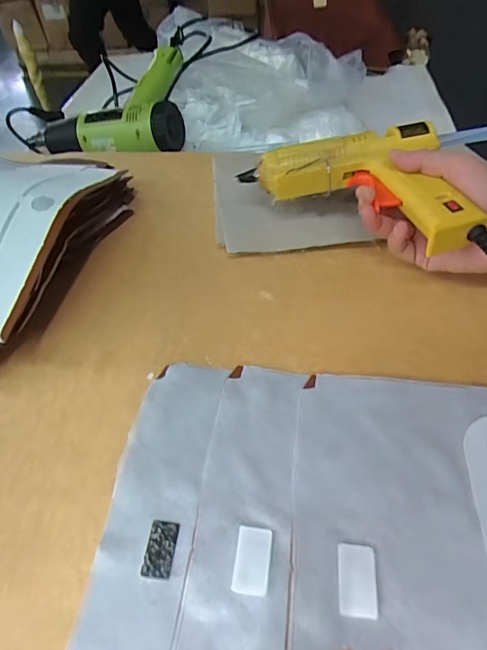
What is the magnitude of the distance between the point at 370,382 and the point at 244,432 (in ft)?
0.31

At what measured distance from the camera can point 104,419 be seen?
29.7 cm

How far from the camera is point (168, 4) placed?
7.580 feet

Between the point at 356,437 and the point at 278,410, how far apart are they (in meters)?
0.05

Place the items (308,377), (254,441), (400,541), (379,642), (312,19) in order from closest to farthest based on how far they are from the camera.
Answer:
(379,642), (400,541), (254,441), (308,377), (312,19)

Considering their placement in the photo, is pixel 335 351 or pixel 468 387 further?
pixel 335 351

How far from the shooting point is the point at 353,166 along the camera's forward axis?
375mm

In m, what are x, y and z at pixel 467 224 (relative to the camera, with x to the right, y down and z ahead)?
(0.161, -0.072, 0.299)

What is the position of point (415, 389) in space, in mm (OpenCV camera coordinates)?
(118, 44, 287)

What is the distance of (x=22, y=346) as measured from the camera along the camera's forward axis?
13.78 inches

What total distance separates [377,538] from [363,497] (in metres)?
0.02

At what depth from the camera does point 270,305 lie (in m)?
0.36

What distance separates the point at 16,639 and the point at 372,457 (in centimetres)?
21.6

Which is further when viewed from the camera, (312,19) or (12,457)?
(312,19)

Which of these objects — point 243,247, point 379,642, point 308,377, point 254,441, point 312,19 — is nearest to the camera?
point 379,642

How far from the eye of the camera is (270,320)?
1.148 feet

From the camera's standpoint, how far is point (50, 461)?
0.28m

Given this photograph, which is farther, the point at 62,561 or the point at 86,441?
the point at 86,441

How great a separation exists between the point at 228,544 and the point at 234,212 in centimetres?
31.1

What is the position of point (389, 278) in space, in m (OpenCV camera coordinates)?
(0.131, -0.042, 0.373)

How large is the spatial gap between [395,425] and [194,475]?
0.13 meters

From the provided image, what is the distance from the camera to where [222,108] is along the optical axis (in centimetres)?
62.1

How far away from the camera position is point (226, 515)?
0.25m
